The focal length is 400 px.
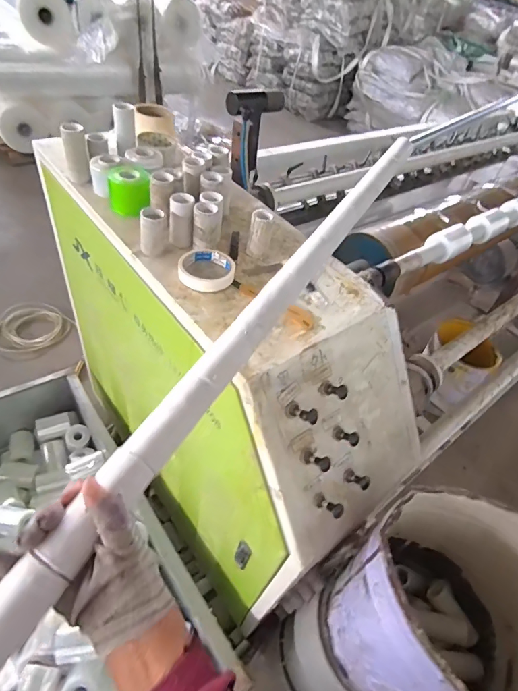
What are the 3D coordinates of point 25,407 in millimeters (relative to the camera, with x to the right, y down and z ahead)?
(-798, 214, 1378)

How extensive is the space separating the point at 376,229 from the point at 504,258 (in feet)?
5.851

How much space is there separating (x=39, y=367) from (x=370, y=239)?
1.637 m

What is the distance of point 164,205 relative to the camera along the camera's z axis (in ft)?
2.287

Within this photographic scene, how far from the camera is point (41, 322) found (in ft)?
6.562

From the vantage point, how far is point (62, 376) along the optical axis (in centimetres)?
140.9

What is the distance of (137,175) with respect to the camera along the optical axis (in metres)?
0.742

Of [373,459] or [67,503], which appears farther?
[373,459]

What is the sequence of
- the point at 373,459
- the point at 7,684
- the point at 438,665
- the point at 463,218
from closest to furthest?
the point at 438,665, the point at 373,459, the point at 7,684, the point at 463,218

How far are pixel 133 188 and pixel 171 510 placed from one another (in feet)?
3.454

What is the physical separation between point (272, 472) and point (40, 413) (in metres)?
1.153

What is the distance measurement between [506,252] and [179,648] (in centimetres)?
269.4

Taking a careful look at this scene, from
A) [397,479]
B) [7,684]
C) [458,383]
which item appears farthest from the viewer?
[458,383]

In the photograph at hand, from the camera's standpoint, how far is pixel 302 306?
2.146 ft

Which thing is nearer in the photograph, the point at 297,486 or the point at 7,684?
the point at 297,486

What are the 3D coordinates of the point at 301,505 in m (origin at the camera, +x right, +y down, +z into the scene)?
(0.065, 0.243, 0.611)

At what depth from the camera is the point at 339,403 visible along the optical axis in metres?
0.637

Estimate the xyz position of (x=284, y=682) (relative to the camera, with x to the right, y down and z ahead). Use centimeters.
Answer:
(6.7, 86.8, 103.6)

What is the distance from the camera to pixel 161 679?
0.297 metres

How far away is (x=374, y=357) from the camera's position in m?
0.680

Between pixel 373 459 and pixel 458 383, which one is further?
pixel 458 383

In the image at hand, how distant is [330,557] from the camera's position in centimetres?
83.4

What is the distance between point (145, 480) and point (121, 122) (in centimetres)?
76.0
